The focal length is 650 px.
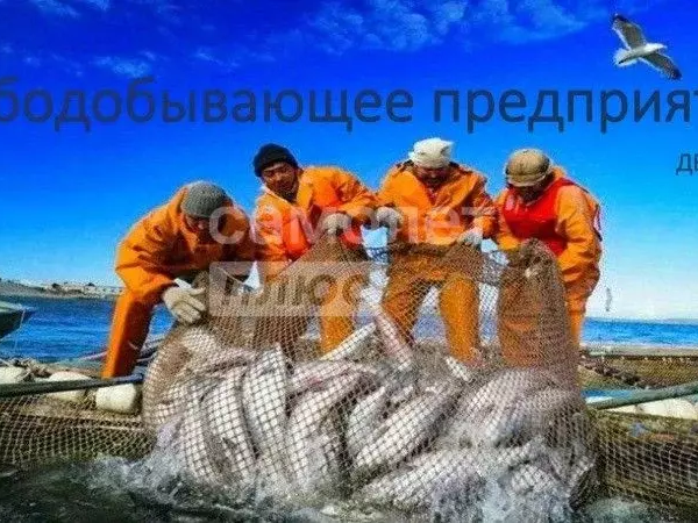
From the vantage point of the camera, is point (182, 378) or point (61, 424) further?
point (61, 424)

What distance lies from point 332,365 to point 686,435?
8.73 ft

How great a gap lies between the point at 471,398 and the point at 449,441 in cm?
33

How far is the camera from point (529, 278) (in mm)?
4712

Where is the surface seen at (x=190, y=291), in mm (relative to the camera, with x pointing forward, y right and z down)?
(5113, -1258, 235)

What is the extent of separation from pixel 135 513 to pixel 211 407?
76 centimetres

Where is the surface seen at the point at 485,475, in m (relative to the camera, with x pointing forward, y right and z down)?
(3.65, 0.77, 1.21)

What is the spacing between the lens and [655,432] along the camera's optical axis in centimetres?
467

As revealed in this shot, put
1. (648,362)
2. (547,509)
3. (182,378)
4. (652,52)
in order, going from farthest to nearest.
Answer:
(648,362), (652,52), (182,378), (547,509)

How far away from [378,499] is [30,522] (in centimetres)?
201

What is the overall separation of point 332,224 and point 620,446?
9.01ft

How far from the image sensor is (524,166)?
5.81m

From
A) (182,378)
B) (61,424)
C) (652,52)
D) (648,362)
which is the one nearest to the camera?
(182,378)

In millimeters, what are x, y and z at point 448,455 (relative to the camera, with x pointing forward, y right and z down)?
(3693, 568, 1106)

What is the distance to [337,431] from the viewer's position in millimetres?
3754

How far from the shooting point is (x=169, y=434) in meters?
4.10

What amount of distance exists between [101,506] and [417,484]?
1965mm

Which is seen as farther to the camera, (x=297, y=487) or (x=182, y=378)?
(x=182, y=378)

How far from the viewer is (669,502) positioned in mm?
4369

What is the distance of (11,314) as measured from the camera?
1470cm

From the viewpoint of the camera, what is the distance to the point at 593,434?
4.31 m

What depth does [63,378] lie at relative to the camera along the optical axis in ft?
19.1

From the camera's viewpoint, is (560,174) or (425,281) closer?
(425,281)
